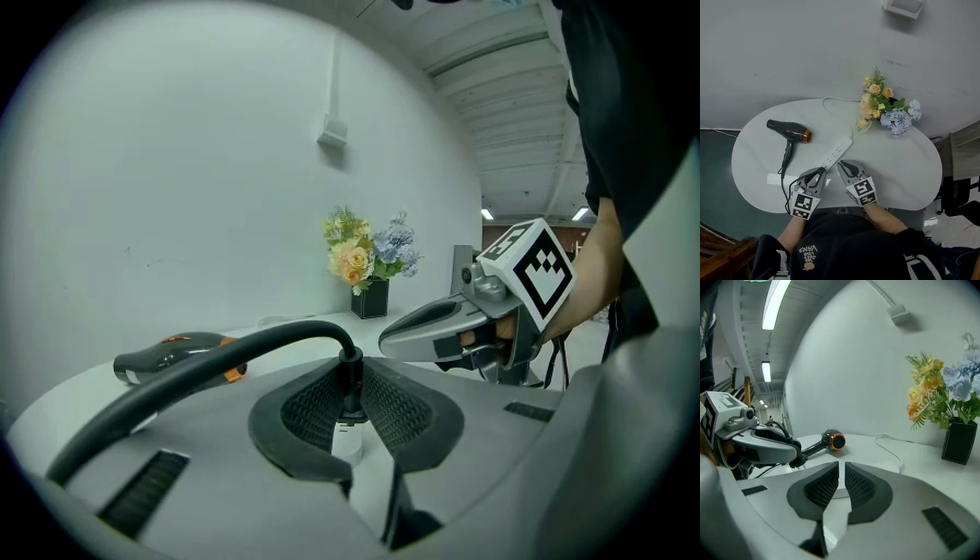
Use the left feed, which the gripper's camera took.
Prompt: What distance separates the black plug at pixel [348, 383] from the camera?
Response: 101 millimetres

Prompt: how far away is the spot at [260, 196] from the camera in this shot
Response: 380 millimetres

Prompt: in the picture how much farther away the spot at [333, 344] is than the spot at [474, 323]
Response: 243 millimetres

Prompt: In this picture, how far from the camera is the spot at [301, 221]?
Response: 457 millimetres

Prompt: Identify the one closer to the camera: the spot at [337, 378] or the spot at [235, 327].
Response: the spot at [337, 378]

